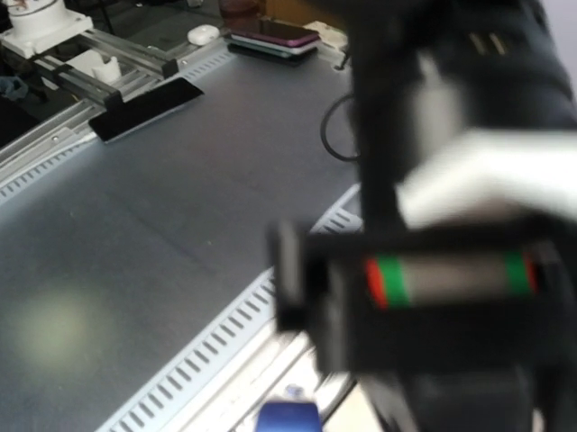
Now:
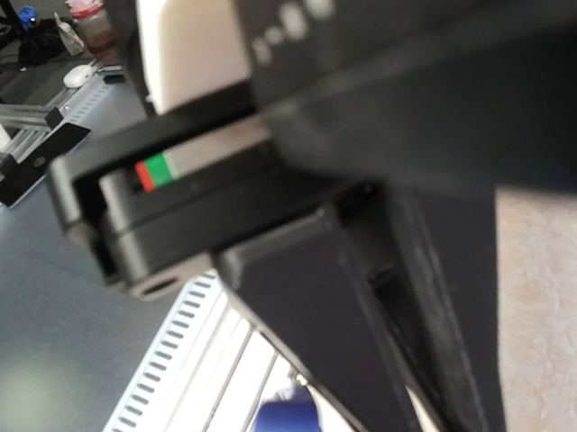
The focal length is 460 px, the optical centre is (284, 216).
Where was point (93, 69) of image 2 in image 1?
[219, 33]
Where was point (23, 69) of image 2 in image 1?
[139, 5]
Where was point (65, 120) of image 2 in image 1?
[180, 74]
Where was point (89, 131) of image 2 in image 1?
[202, 94]
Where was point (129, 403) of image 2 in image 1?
[171, 375]
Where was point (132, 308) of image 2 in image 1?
[203, 284]
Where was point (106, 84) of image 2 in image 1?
[229, 51]
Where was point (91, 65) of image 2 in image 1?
[218, 27]
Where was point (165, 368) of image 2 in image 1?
[217, 353]
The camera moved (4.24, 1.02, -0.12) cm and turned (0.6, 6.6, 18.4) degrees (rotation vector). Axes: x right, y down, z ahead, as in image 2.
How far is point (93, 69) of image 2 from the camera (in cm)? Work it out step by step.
Match in image 1: (219, 33)
Lens distortion: too large to triangulate
Depth ≈ 77.9 cm
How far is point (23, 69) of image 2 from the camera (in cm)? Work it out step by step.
Match in image 1: (139, 5)
Lens distortion: too large to triangulate
Depth ≈ 308.4 cm
